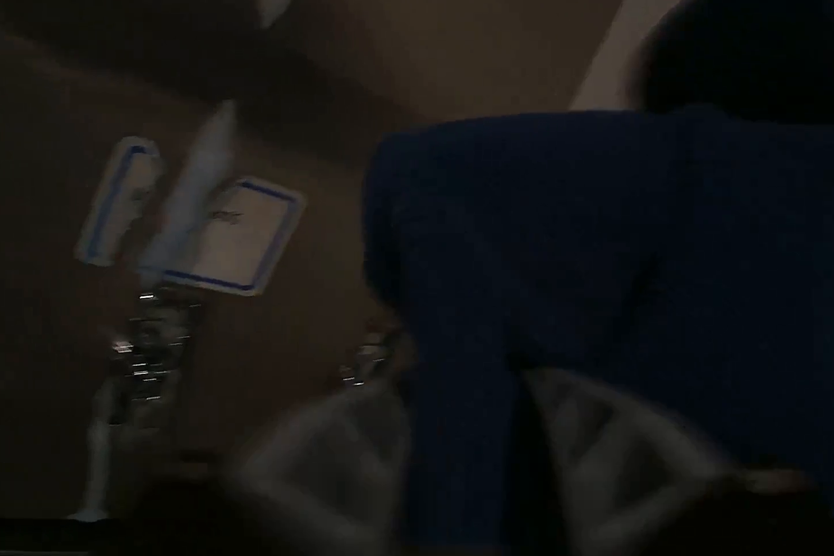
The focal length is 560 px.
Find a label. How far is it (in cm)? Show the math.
Pixel: (245, 232)
Edges: (205, 222), (278, 259)
Span in the image = sqrt((278 - 205)^2 + (259 - 222)^2) = 82 px
Actual span: about 4.0 cm
Distance from the camera = focal length * actual span / span in the image = 560 * 4.0 / 82 = 27.3 cm
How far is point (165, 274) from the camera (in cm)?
24.4
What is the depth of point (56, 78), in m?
0.187
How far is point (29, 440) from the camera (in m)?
0.234
